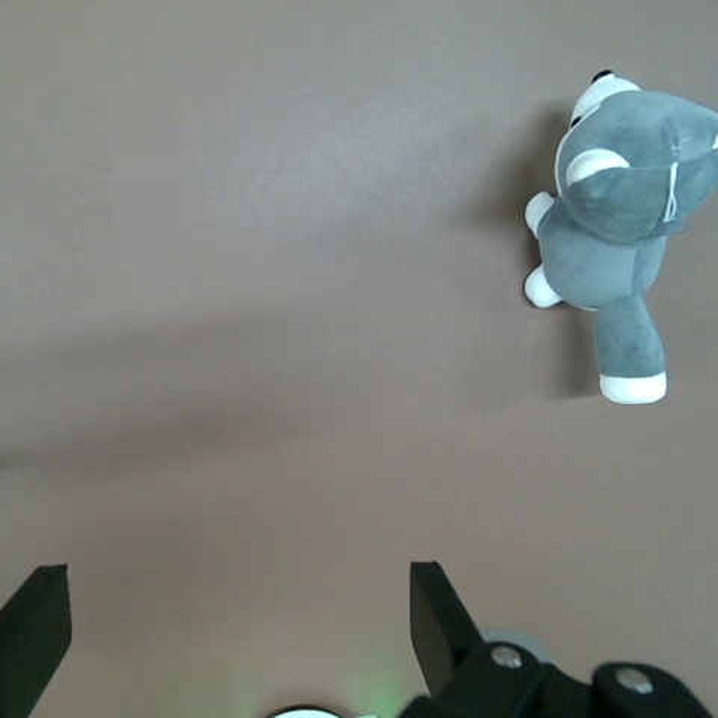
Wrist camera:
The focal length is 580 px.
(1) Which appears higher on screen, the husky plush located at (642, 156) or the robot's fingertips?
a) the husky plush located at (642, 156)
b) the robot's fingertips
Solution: a
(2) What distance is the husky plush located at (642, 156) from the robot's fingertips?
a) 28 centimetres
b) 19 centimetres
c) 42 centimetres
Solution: c
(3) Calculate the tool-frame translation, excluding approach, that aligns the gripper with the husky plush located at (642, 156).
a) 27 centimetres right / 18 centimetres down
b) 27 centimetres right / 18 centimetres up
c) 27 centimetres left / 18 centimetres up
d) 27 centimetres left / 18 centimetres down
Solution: b
